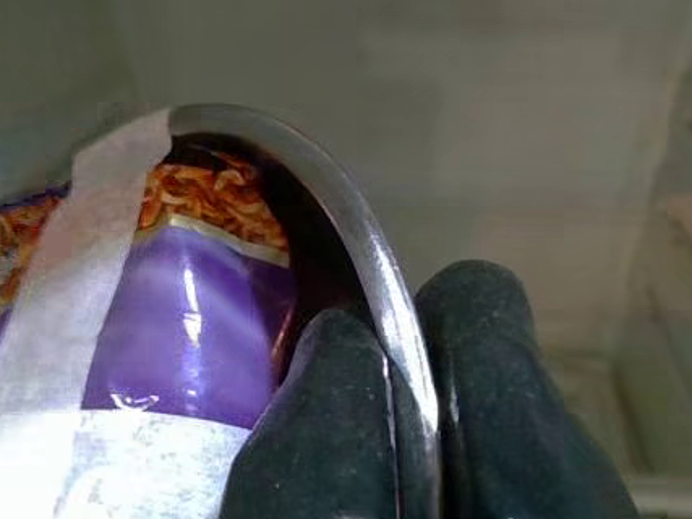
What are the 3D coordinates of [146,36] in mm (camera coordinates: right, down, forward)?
(-119, -132, 387)

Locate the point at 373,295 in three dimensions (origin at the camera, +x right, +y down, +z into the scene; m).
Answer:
(0.004, 0.005, 0.091)

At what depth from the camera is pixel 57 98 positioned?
12.97 inches

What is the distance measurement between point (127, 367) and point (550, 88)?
1.095 feet

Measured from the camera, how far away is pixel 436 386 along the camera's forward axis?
0.07 m

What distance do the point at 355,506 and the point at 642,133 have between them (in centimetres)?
37.9

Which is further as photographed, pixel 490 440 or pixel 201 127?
pixel 201 127

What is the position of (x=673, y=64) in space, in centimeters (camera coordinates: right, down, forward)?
(18.1, -10.8, 35.8)

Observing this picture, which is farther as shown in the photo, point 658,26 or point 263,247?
point 658,26

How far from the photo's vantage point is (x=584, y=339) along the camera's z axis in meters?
0.47

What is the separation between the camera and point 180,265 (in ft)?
0.35

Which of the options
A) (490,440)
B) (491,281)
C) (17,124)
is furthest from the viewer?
(17,124)

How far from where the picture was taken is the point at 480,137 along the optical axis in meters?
0.40

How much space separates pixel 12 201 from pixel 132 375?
71 millimetres

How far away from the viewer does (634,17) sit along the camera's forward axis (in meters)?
0.35

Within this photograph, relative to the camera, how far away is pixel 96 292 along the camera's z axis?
4.43 inches

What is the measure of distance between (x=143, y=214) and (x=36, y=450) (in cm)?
4.3

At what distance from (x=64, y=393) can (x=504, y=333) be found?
7.3cm

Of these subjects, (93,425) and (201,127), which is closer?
(93,425)

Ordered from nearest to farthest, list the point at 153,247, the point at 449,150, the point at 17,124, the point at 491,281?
the point at 491,281 → the point at 153,247 → the point at 17,124 → the point at 449,150

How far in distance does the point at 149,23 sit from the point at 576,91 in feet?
0.82

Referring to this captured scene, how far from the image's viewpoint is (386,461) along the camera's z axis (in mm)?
64

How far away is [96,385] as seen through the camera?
4.07 inches
